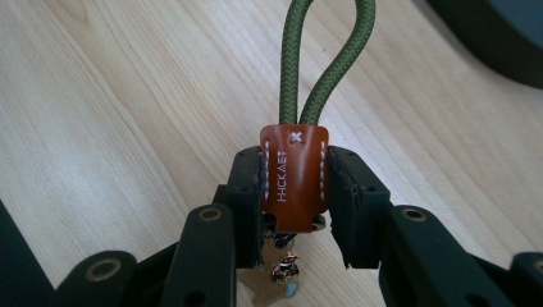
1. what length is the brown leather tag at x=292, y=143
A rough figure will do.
In real life, the brown leather tag at x=292, y=143 is about 3 cm long.
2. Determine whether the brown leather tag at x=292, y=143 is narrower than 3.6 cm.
Yes.
